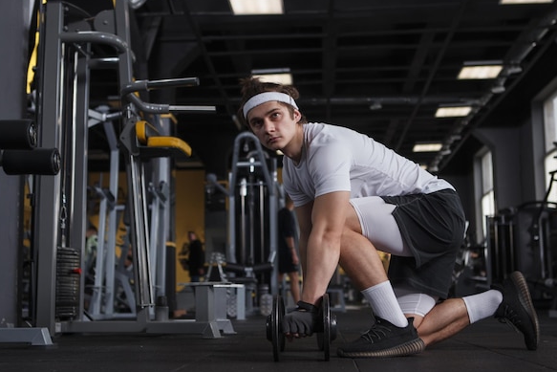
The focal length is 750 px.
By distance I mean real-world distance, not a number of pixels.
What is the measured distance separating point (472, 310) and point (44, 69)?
2.18 meters

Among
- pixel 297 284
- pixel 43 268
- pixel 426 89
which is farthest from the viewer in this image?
pixel 426 89

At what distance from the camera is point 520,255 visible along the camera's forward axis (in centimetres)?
882

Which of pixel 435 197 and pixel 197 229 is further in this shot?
pixel 197 229

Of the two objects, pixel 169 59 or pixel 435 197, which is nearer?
pixel 435 197

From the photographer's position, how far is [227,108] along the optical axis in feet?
41.1

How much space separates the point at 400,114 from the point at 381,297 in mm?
11538

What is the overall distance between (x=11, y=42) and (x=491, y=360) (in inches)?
105

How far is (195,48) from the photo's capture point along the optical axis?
9467mm

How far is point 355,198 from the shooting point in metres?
2.40

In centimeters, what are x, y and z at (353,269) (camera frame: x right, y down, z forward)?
(23, 25, 228)

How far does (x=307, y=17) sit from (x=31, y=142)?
22.6 ft

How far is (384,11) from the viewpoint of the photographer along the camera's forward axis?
8580mm

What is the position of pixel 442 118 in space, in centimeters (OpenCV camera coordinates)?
(308, -127, 1408)

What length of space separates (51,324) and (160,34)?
6.61m

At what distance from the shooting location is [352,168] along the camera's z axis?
7.83 ft

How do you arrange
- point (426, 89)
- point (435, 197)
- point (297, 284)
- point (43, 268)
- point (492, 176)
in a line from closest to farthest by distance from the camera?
point (435, 197), point (43, 268), point (297, 284), point (426, 89), point (492, 176)

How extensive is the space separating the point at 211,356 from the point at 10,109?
1755mm

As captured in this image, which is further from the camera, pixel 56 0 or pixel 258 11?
pixel 258 11

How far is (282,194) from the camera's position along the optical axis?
10125 mm

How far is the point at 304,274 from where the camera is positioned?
90.4 inches

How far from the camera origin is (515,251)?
8959mm

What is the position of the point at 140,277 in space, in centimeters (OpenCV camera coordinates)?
(-65, 44, 357)
